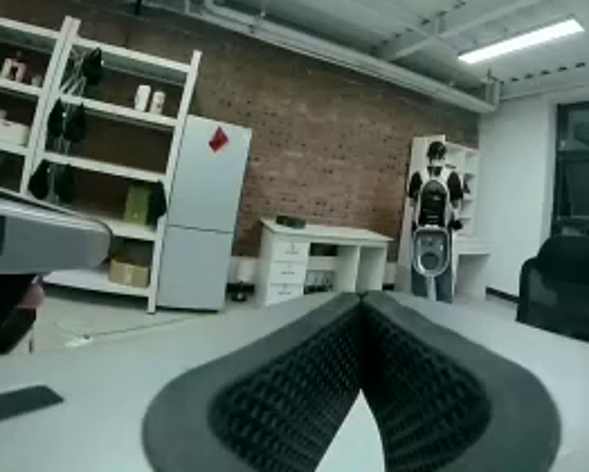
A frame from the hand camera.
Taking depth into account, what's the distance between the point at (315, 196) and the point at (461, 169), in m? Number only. 2.004
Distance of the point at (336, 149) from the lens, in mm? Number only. 3622
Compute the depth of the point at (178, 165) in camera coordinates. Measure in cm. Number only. 254.7
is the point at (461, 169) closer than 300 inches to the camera yes
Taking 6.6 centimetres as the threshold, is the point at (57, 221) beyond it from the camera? yes
